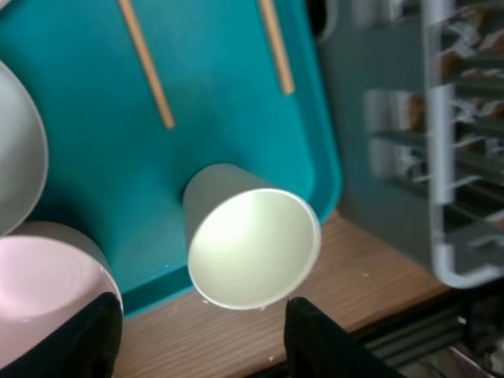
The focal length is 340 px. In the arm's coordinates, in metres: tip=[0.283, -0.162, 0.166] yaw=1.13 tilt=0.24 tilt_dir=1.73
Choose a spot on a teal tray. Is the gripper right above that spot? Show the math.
Teal tray: at (125, 163)
Going straight down, the gripper lands at: (158, 164)
Gap right in the image ≈ -0.024 m
Gap up in the image ≈ 0.002 m
Image right, in the arm's axes = (cos(yaw), sin(yaw)) = (cos(1.13), sin(1.13)) = (0.427, 0.904)
Image up, in the arm's axes = (-sin(yaw), cos(yaw)) = (-0.904, 0.427)
Move = gap right × image right + gap up × image up = -0.024 × (0.427, 0.904) + 0.002 × (-0.904, 0.427) = (-0.012, -0.021) m
Target = tip + move = (0.283, -0.162) + (-0.012, -0.021) = (0.271, -0.183) m
Distance to move = √((-0.012)² + (-0.021)²) = 0.024 m
Lined up (within 0.02 m)? 0.024 ≥ 0.02, so no
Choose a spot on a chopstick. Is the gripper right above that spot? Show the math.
Chopstick: at (158, 95)
Going straight down, the gripper lands at: (158, 164)
Gap right in the image ≈ 0.001 m
Gap up in the image ≈ 0.050 m
Image right, in the arm's axes = (cos(yaw), sin(yaw)) = (cos(1.13), sin(1.13)) = (0.427, 0.904)
Image up, in the arm's axes = (-sin(yaw), cos(yaw)) = (-0.904, 0.427)
Move = gap right × image right + gap up × image up = 0.001 × (0.427, 0.904) + 0.050 × (-0.904, 0.427) = (-0.045, 0.022) m
Target = tip + move = (0.283, -0.162) + (-0.045, 0.022) = (0.238, -0.140) m
Distance to move = √((-0.045)² + 0.022²) = 0.050 m
Lined up (within 0.02 m)? 0.050 ≥ 0.02, so no
